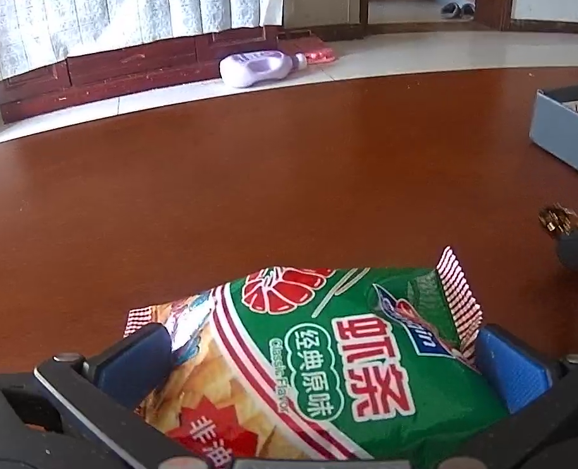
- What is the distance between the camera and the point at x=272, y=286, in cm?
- 13.1cm.
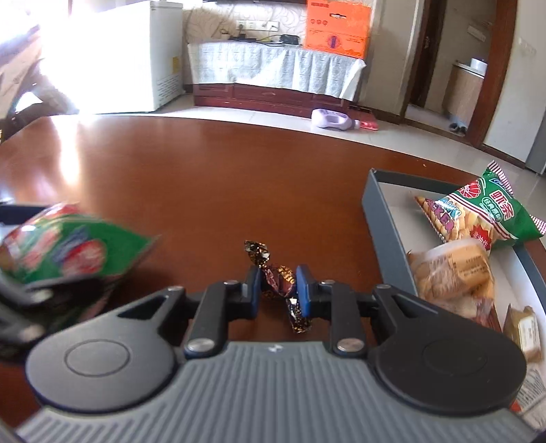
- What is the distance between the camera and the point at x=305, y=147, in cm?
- 35.2cm.
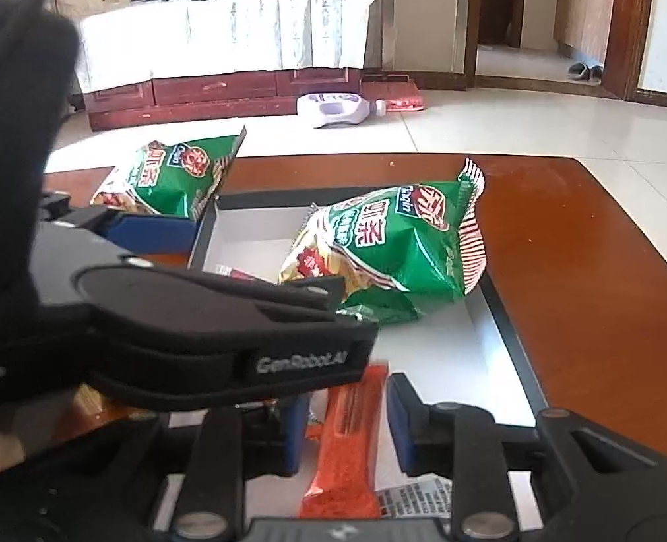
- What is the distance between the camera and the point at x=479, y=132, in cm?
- 175.2cm.
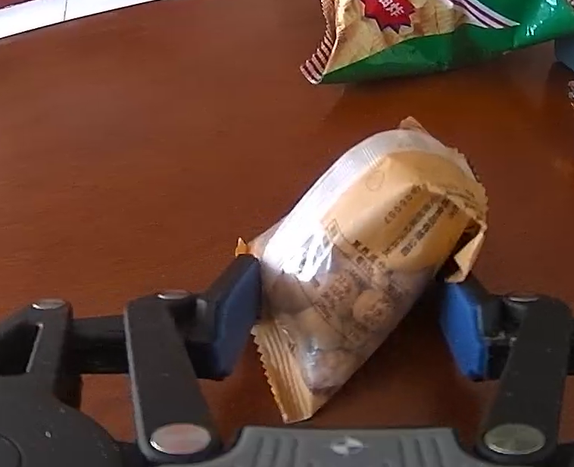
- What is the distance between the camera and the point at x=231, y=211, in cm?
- 20.7cm.
